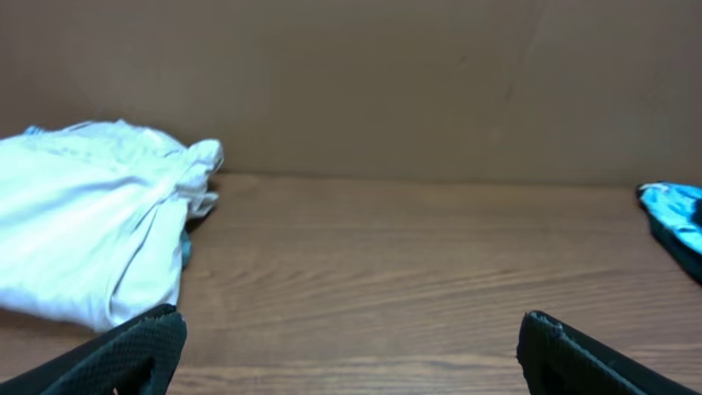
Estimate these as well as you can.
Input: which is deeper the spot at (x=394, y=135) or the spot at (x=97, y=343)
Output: I think the spot at (x=394, y=135).
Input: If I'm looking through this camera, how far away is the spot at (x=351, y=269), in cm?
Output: Somewhere near 42.9 cm.
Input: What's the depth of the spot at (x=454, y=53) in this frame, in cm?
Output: It's 54.2 cm away.
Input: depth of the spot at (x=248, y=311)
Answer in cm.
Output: Around 35.7 cm.
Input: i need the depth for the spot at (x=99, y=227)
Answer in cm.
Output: Looks like 34.5 cm.
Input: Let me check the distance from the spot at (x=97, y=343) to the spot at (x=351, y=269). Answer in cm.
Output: Approximately 36.8 cm.
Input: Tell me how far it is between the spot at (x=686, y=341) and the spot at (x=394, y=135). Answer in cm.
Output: Looks like 45.0 cm.
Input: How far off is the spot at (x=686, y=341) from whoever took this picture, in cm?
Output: The camera is 37.7 cm from the spot at (x=686, y=341).
